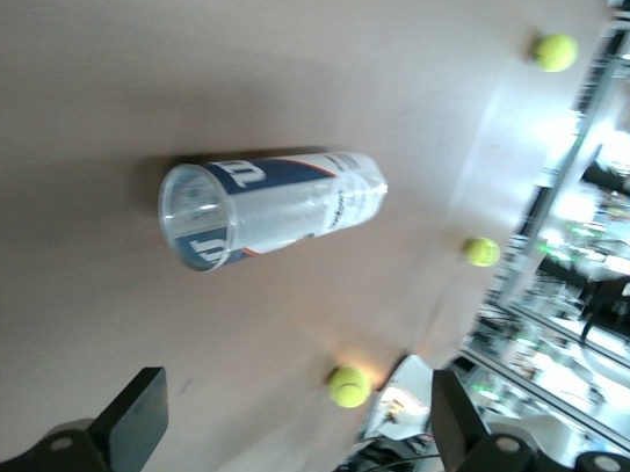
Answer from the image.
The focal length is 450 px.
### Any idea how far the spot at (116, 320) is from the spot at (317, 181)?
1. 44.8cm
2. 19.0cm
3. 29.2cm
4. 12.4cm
2

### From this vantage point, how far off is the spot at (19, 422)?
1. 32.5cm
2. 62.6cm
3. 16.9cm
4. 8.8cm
1

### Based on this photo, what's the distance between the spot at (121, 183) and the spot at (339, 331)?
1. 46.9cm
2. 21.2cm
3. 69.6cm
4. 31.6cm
1

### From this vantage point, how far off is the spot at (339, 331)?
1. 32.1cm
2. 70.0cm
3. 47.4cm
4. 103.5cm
2

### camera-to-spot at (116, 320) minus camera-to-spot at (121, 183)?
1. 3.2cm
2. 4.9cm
2

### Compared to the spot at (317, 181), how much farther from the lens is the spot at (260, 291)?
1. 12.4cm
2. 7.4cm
1

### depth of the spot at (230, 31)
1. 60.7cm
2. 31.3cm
2

